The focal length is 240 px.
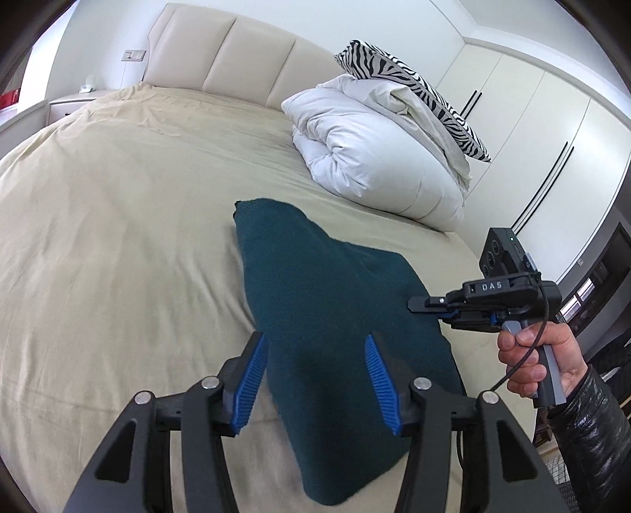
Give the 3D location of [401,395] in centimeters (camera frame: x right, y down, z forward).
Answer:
(2.8, 3.9, 6.8)

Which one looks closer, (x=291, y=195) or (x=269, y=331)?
(x=269, y=331)

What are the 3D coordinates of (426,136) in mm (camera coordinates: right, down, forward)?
(299, -368, 522)

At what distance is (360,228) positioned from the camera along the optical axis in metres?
0.471

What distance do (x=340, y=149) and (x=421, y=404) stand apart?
530 millimetres

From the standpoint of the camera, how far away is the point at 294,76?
1.172 metres

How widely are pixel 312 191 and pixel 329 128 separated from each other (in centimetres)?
18.7

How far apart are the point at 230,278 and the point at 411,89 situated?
2.073ft

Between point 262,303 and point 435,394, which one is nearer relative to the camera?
point 435,394

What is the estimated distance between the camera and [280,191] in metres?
0.429

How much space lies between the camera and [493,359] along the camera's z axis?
38.6cm

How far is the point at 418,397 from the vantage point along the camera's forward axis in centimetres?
6.7

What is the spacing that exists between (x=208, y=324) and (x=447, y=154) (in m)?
0.746

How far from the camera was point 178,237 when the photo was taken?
238 mm

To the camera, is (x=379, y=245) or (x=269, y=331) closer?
(x=269, y=331)

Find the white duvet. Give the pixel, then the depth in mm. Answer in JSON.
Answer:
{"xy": [375, 158], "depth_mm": 472}

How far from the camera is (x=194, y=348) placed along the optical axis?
17.0 centimetres

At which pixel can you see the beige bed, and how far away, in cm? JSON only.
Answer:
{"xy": [118, 237], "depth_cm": 19.2}

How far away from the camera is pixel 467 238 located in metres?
1.539
